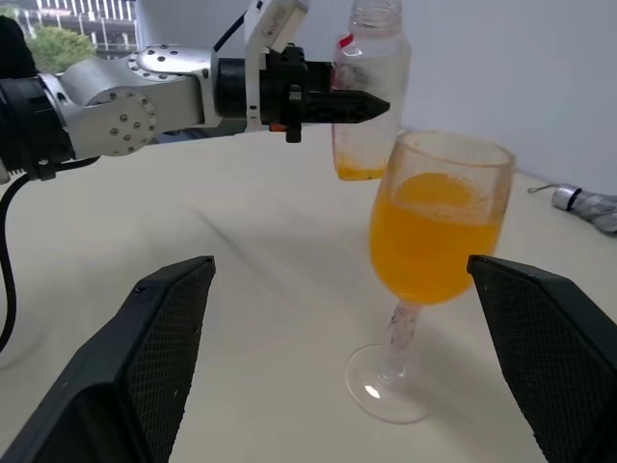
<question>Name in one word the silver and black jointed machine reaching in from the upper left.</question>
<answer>Robot</answer>
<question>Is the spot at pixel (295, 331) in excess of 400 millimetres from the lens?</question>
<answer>nope</answer>
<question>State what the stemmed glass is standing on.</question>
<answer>On the white table</answer>
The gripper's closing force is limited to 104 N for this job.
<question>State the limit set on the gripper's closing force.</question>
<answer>The gripper's closing force is limited to 104 N.</answer>
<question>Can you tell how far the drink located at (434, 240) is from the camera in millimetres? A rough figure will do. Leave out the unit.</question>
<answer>194</answer>
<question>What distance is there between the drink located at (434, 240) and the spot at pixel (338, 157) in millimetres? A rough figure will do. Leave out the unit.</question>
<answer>192</answer>
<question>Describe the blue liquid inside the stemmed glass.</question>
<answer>The liquid in the stemmed glass is orange, not blue.</answer>
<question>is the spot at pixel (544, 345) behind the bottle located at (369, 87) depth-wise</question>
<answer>nope</answer>
